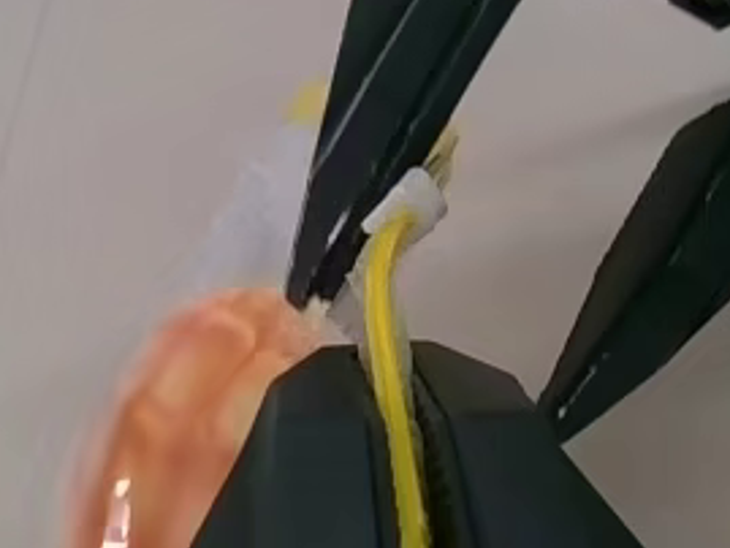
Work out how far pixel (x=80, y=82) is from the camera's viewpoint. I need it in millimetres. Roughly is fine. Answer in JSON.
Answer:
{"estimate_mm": 407}
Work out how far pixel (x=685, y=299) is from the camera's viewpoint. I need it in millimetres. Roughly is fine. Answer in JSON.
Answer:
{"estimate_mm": 133}
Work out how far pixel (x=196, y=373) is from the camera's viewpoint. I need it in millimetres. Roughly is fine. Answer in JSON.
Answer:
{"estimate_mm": 183}
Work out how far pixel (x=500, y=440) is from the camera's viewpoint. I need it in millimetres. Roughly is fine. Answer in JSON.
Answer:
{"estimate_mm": 75}
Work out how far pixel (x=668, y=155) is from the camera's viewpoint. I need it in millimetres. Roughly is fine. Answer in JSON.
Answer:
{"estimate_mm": 155}
